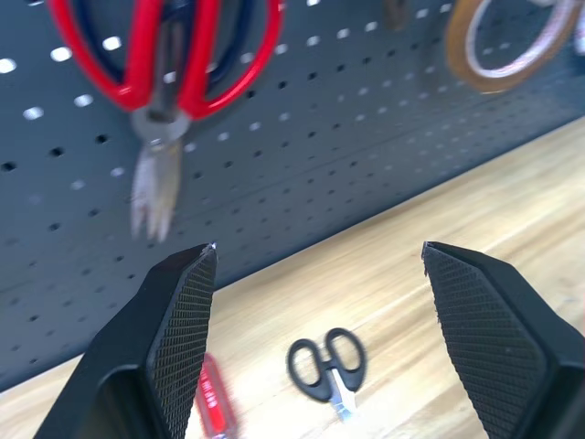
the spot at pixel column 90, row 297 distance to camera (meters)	0.285
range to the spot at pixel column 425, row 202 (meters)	0.403
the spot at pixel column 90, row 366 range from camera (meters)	0.059
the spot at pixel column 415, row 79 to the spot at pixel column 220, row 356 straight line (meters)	0.282
